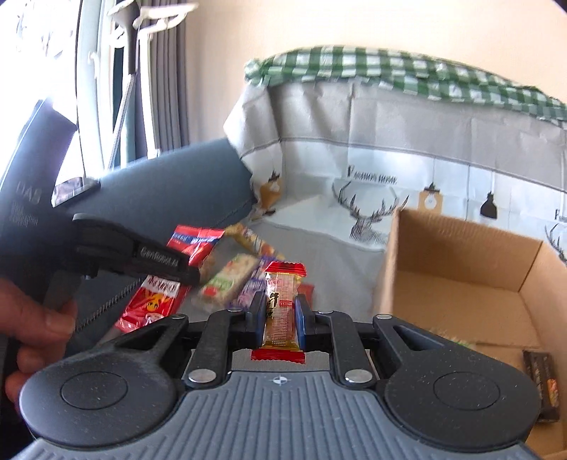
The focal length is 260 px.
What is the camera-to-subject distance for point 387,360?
0.07m

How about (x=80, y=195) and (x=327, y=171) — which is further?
(x=327, y=171)

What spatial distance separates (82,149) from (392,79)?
111.4cm

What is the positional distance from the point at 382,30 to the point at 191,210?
2.517 ft

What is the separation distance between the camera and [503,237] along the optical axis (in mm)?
301

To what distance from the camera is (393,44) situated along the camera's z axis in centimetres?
59.0

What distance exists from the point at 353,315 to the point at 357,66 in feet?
1.91

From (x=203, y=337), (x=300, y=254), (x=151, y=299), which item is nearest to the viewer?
(x=203, y=337)

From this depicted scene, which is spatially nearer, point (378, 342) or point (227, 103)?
point (378, 342)

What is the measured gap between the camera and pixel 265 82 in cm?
60.9

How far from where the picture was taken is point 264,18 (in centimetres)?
69.5

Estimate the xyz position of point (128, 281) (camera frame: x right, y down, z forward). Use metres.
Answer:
(-0.213, 0.062, 0.322)

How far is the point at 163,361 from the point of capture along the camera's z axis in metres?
0.06

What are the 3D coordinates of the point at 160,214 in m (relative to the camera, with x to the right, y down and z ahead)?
(-0.182, -0.035, 0.370)

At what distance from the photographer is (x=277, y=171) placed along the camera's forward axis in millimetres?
636

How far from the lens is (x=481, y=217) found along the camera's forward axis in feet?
1.68

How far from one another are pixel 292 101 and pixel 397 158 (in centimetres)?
30.5

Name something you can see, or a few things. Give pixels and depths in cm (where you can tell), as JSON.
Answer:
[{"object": "thin golden-brown snack bar", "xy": [279, 308], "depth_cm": 12.6}, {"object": "open cardboard box", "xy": [460, 283], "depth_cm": 35.6}, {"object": "green-white packet", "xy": [230, 279], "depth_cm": 37.4}, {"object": "dark bar", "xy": [540, 381]}]
